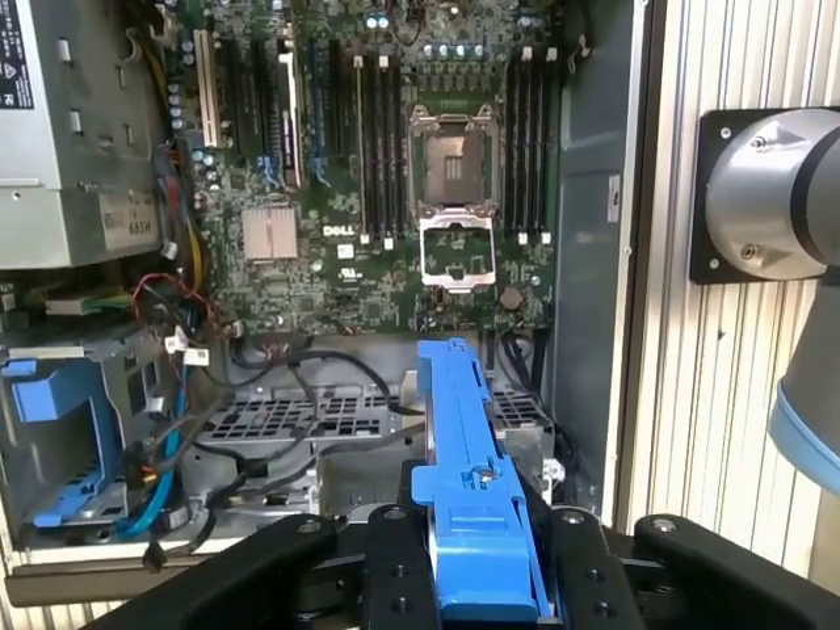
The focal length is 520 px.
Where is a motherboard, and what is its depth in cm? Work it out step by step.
Pixel: (369, 143)
Opposite edges: (183, 167), (558, 167)
Apparent span = 558 - 183 = 375 px
Physical span ≈ 31.9 cm
Distance = focal length × physical span / apparent span = 520 × 31.9 / 375 = 44.2 cm
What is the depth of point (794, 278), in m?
0.483
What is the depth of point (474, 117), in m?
0.438
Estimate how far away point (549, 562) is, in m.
0.104
